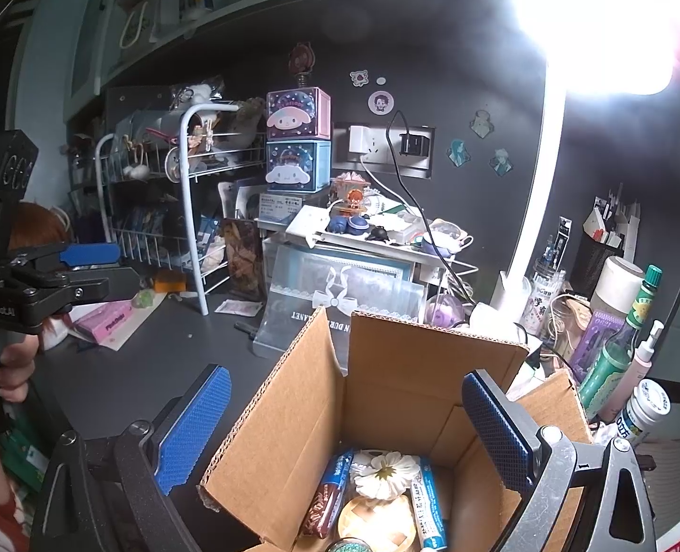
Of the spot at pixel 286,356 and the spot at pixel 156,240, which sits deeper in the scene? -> the spot at pixel 156,240
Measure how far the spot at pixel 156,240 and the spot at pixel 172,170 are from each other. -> 201 mm
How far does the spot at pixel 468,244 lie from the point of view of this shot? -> 514 mm
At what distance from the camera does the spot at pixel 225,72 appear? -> 557 mm
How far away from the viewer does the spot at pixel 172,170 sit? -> 374 mm
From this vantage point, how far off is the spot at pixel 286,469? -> 151 mm
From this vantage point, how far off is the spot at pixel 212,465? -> 93 mm
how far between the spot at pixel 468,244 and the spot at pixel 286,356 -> 460 mm
